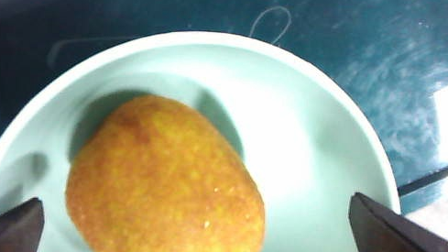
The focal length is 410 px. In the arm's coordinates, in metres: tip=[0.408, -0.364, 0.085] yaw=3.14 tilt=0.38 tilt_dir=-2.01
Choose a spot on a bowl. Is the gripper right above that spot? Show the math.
Bowl: at (308, 147)
Where the gripper would land: (198, 202)
Error right in the image: about 0.046 m
Error up in the image: about 0.013 m
Image right, in the arm's axes = (cos(yaw), sin(yaw)) = (cos(3.14), sin(3.14)) = (-1.000, 0.002)
Image up, in the arm's axes = (-sin(yaw), cos(yaw)) = (-0.002, -1.000)
Move = error right * image right + error up * image up = 0.046 * (-1.000, 0.002) + 0.013 * (-0.002, -1.000) = (-0.046, -0.013) m
New position = tip + move = (0.408, -0.364) + (-0.046, -0.013) = (0.362, -0.377) m
Distance to move = sqrt((-0.046)^2 + (-0.013)^2) = 0.048 m
Lined up (within 0.02 m)? 0.048 >= 0.02, so no
